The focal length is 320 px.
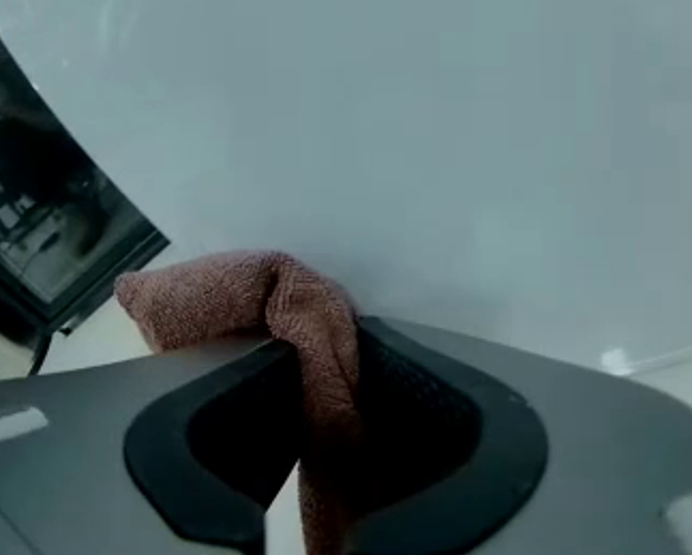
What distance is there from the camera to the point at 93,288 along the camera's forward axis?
53.8cm

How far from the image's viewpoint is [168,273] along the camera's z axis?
102 millimetres

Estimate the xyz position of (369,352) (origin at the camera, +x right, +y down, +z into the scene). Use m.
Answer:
(0.007, 0.023, 0.104)

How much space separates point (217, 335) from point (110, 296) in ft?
2.012

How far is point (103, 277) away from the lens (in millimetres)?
538

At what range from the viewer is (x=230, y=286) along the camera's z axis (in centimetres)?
9.7

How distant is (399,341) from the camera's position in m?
0.096

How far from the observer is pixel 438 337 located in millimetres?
99

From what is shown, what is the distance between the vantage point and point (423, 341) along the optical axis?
0.315ft

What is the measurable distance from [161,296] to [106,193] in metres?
0.536

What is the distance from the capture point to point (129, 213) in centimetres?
51.1

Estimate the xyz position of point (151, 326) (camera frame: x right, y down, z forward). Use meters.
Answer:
(-0.063, 0.019, 0.102)

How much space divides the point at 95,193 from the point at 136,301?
53.4 centimetres

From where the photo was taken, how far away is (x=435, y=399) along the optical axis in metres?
0.081

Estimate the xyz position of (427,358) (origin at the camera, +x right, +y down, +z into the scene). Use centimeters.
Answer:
(2.1, 2.2, 8.7)
